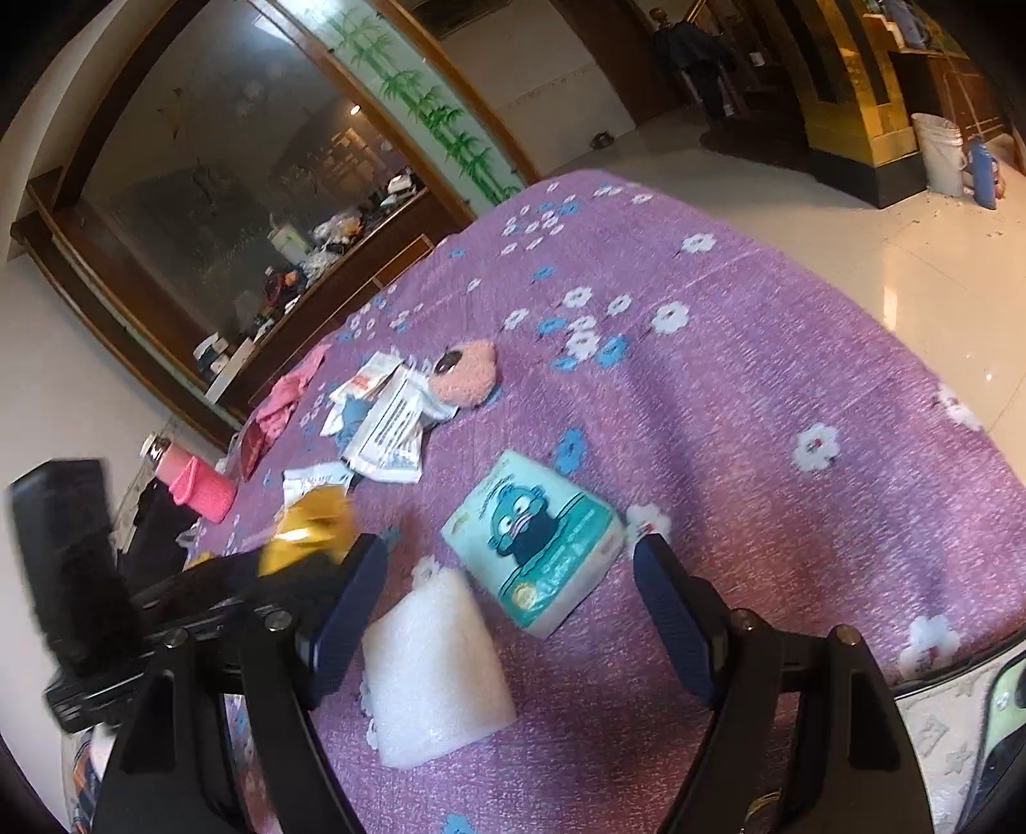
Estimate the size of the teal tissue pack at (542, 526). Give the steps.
True size: about 5.3 cm
Edges: (489, 591), (576, 486)
Size in the image = sqrt((576 - 489)^2 + (591 - 486)^2) = 136 px
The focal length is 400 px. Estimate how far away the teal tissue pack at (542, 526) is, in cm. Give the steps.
Distance = focal length * true size / size in the image = 400 * 5.3 / 136 = 15.6 cm
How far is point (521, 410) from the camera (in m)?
0.230
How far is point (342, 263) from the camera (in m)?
1.045
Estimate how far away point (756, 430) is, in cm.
13.1
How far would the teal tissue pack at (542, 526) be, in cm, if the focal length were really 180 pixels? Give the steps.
Distance = focal length * true size / size in the image = 180 * 5.3 / 136 = 7.0 cm
